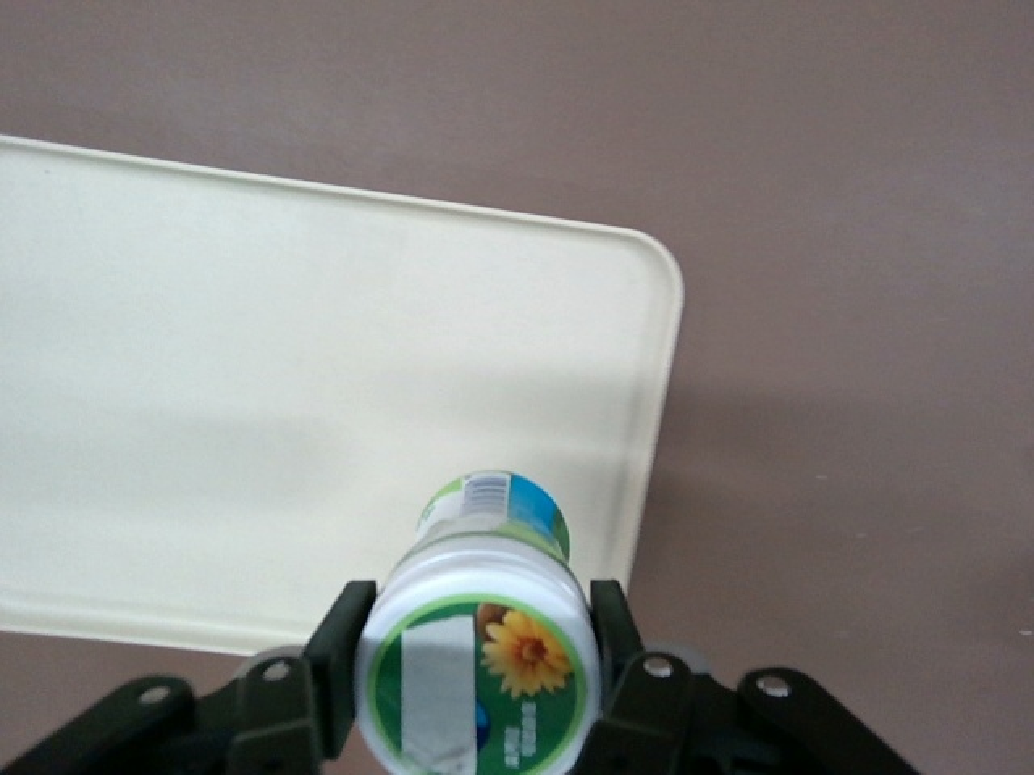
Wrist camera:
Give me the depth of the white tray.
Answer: 0.339 metres
